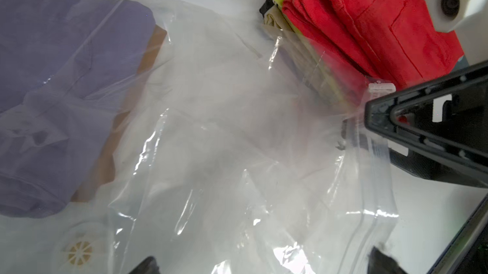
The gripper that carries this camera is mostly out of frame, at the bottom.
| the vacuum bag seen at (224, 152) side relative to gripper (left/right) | left |
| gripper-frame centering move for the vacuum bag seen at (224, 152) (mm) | 56 left, then 64 down |
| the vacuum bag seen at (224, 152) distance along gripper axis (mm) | 204 |
